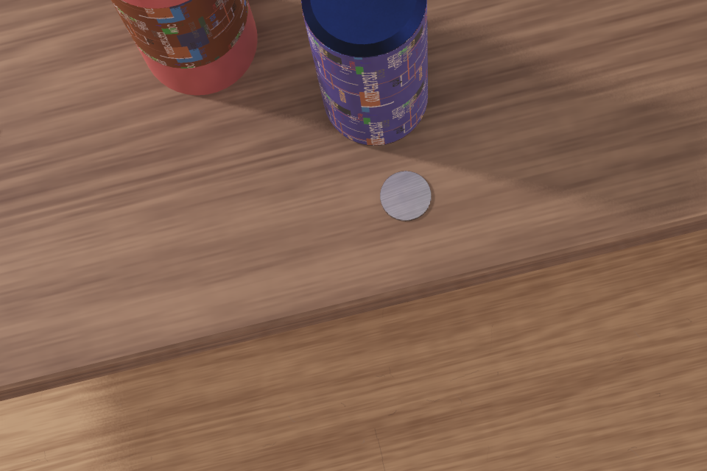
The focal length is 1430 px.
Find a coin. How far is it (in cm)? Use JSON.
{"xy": [405, 196], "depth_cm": 71.2}
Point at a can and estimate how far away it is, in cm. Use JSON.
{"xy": [370, 65], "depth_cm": 60.4}
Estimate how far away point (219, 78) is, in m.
0.72
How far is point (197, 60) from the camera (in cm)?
68.6
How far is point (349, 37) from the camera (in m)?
0.59
